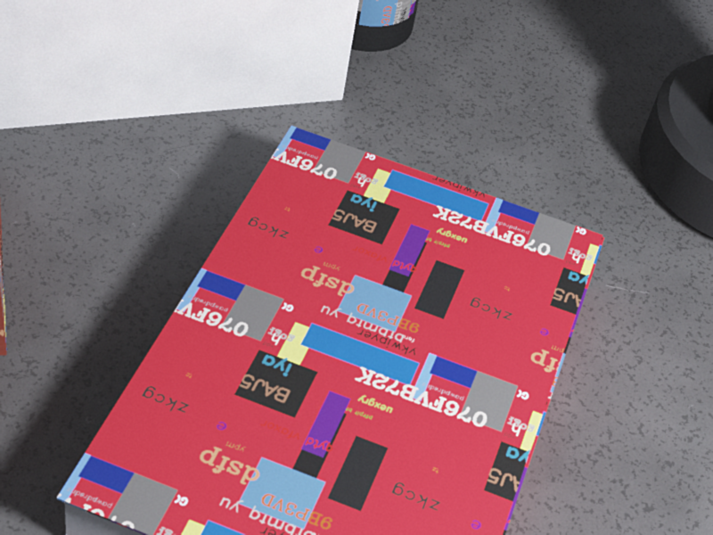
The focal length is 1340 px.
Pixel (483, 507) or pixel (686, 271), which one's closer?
Pixel (483, 507).

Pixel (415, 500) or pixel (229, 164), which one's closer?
Pixel (415, 500).

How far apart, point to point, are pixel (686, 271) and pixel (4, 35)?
0.294 m.

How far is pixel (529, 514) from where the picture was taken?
0.468 m.

